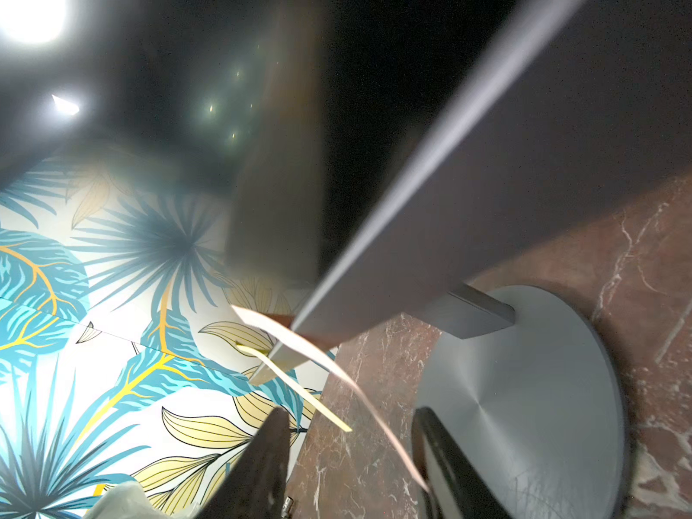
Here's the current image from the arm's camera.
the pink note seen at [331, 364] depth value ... 4.3 in
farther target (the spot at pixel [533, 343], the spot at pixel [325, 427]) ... The spot at pixel [325, 427]
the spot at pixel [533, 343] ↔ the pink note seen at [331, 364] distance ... 6.8 in
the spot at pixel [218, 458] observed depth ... 28.2 in
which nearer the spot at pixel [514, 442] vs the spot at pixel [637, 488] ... The spot at pixel [637, 488]
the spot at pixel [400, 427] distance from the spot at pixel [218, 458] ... 23.0 in
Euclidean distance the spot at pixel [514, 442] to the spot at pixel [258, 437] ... 7.4 in
